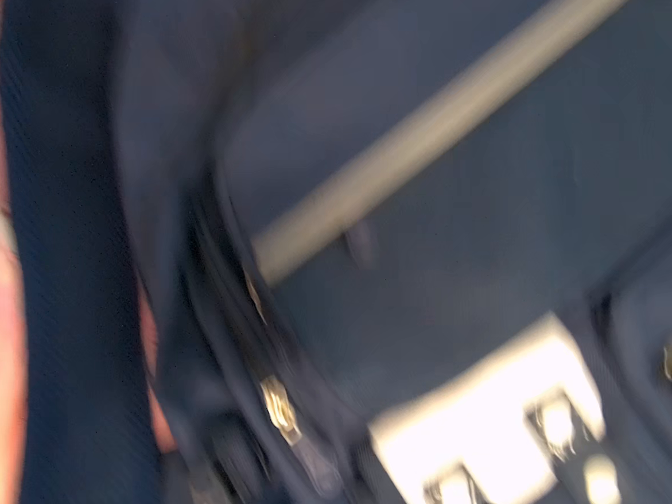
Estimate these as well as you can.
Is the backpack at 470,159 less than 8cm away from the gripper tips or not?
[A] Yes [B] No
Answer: [B]
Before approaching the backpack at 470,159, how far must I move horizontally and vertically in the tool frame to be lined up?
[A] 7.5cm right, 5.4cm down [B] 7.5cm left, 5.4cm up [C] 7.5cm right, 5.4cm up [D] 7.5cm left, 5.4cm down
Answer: [C]
